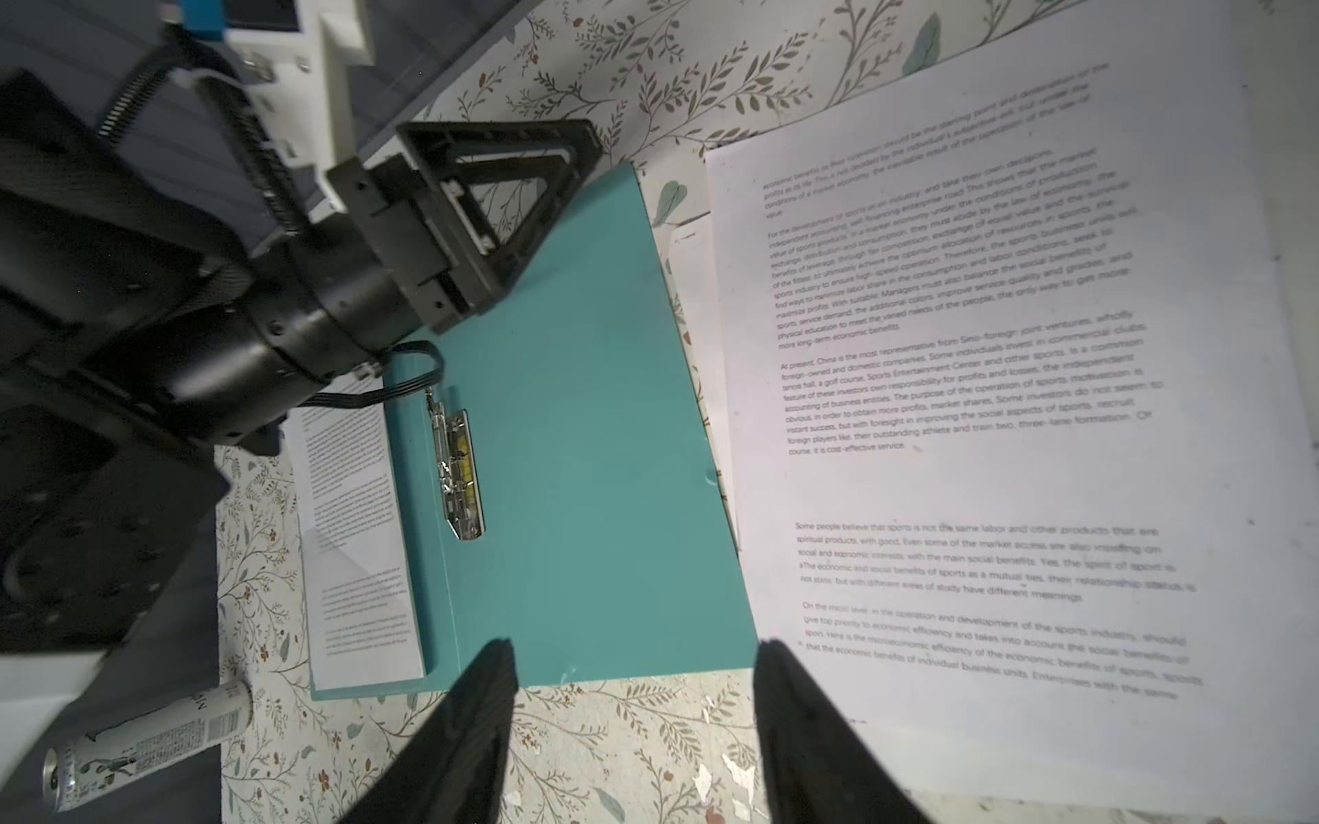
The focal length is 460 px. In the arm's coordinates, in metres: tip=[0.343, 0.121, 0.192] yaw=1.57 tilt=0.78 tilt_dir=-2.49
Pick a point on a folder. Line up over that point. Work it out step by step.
Folder: at (592, 427)
Where the gripper would land: (804, 539)
Error right in the picture ≈ -0.138 m
Error up in the picture ≈ 0.062 m
Picture right, in the arm's axes = (cos(yaw), sin(yaw)) = (cos(1.57), sin(1.57)) = (0.001, 1.000)
Picture up, in the arm's axes = (-sin(yaw), cos(yaw)) = (-1.000, 0.001)
Move = error right · picture right + error up · picture up = -0.138 · (0.001, 1.000) + 0.062 · (-1.000, 0.001) = (-0.062, -0.138) m
Target = tip + move = (0.343, 0.121) + (-0.062, -0.138) = (0.281, -0.017) m
Distance to move = √((-0.062)² + (-0.138)²) = 0.151 m
Lined up before moving (within 0.02 m)? 0.151 ≥ 0.02, so no
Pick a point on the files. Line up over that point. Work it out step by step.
Files: at (1001, 427)
Where the gripper would land: (804, 539)
Error right in the picture ≈ 0.088 m
Error up in the picture ≈ 0.053 m
Picture right, in the arm's axes = (cos(yaw), sin(yaw)) = (cos(1.57), sin(1.57)) = (0.001, 1.000)
Picture up, in the arm's axes = (-sin(yaw), cos(yaw)) = (-1.000, 0.001)
Move = error right · picture right + error up · picture up = 0.088 · (0.001, 1.000) + 0.053 · (-1.000, 0.001) = (-0.053, 0.088) m
Target = tip + move = (0.343, 0.121) + (-0.053, 0.088) = (0.290, 0.209) m
Distance to move = √((-0.053)² + 0.088²) = 0.103 m
Lined up before moving (within 0.02 m)? 0.103 ≥ 0.02, so no
